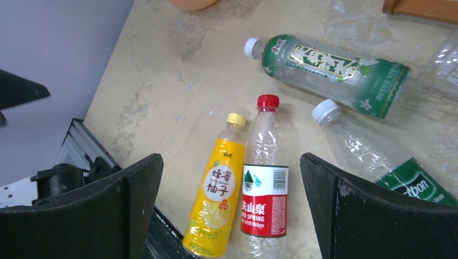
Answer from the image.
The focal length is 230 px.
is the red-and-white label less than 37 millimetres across No.
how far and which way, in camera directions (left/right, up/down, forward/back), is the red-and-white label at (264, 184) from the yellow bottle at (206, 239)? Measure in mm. Right by 79 millimetres, then up by 85 millimetres, then back by 29 millimetres.
